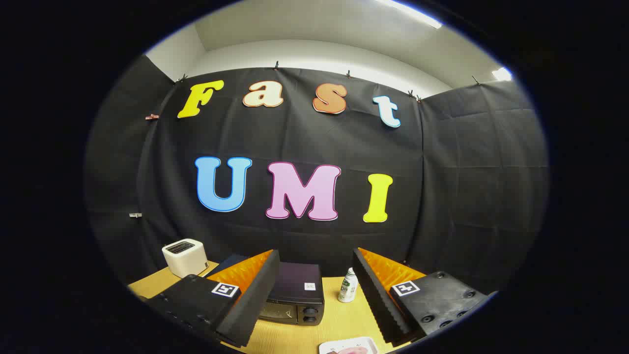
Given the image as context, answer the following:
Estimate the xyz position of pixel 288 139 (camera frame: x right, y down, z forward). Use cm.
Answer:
(-15.4, -25.4, 77.3)

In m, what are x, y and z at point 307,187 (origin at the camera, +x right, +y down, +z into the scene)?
(-0.053, 0.020, 0.777)

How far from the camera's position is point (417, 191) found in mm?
900

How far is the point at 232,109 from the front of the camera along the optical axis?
722 millimetres

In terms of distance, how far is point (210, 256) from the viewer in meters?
0.66

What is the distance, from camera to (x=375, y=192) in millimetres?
841

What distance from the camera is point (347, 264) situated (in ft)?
2.60

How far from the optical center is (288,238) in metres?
0.75

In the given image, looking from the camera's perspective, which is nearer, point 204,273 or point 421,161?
point 204,273

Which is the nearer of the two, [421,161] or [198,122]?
[198,122]

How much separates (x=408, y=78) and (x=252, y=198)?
5.412 feet

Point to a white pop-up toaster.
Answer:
[185, 256]

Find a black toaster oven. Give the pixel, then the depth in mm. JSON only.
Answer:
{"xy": [295, 295], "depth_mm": 304}

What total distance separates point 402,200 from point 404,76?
124.5 centimetres

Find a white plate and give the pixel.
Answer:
(341, 345)

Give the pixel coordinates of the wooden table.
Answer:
[339,320]

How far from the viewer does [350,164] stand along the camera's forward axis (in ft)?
2.70

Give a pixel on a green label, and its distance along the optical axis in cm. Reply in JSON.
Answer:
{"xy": [348, 286], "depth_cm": 43.3}

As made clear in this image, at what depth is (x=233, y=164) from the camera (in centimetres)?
71.9

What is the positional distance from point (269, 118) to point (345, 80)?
594 millimetres

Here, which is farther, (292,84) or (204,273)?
(292,84)

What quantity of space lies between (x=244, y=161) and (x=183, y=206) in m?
0.48
